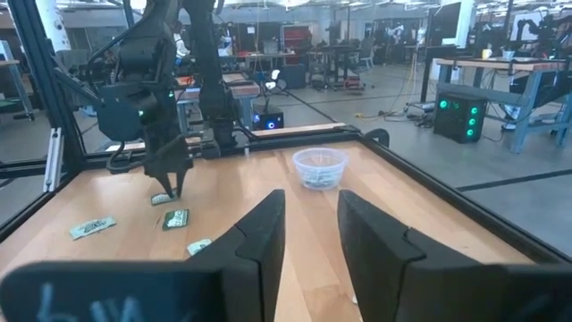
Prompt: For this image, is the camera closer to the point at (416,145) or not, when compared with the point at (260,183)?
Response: no

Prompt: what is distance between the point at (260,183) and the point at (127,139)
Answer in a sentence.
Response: The distance of the point at (260,183) from the point at (127,139) is about 269 millimeters.

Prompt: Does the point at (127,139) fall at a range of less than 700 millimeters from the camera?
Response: yes

